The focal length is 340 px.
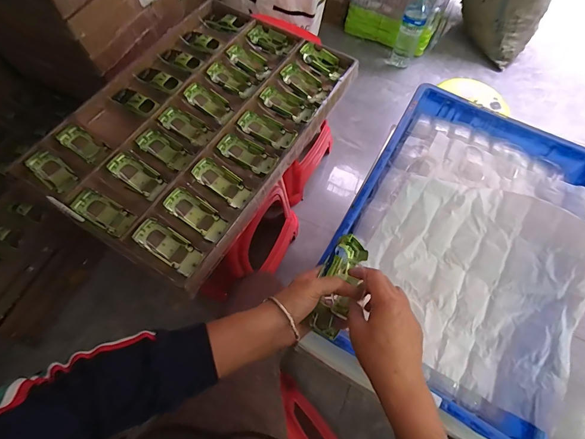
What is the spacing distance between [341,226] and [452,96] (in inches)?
15.32

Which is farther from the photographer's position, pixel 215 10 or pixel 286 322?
pixel 215 10

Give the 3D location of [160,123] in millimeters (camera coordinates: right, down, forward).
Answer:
(-281, -205, 715)

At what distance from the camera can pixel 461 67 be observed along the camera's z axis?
58.42 inches

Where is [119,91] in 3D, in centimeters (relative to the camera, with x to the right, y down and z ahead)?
(-40.1, -29.9, 77.9)

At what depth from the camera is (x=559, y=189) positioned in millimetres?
586

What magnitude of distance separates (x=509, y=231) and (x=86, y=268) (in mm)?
1110

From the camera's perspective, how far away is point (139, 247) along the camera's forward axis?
0.629 metres

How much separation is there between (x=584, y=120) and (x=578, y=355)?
98.9 cm

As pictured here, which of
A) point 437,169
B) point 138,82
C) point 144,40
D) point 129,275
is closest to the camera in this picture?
point 437,169

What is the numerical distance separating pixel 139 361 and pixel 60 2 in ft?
2.547

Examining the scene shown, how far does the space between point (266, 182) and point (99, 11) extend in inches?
24.21

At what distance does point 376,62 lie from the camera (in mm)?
1497

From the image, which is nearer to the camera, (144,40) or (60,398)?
(60,398)

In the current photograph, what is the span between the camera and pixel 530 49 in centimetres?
154.3

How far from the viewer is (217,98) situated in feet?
2.521

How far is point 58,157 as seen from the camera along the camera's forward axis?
0.709 metres

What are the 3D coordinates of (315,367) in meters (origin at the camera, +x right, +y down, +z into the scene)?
(0.074, 0.450, 1.051)

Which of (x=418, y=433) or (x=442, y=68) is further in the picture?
(x=442, y=68)

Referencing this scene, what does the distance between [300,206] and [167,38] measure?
26.10 inches

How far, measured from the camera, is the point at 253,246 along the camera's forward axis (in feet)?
3.984

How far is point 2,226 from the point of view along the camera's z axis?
95.6cm

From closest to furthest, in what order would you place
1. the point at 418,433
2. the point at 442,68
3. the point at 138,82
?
the point at 418,433
the point at 138,82
the point at 442,68
